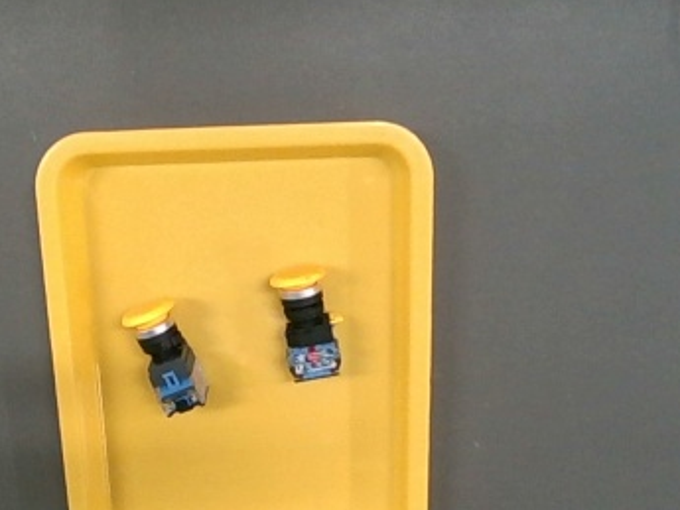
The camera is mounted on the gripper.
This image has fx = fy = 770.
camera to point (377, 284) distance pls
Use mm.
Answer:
551 millimetres
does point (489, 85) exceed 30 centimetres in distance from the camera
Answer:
Yes
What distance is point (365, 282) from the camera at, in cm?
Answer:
55.1 centimetres
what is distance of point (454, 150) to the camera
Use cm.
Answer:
54.1 centimetres
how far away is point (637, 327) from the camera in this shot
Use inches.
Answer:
22.3 inches
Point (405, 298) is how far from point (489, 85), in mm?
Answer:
152 millimetres
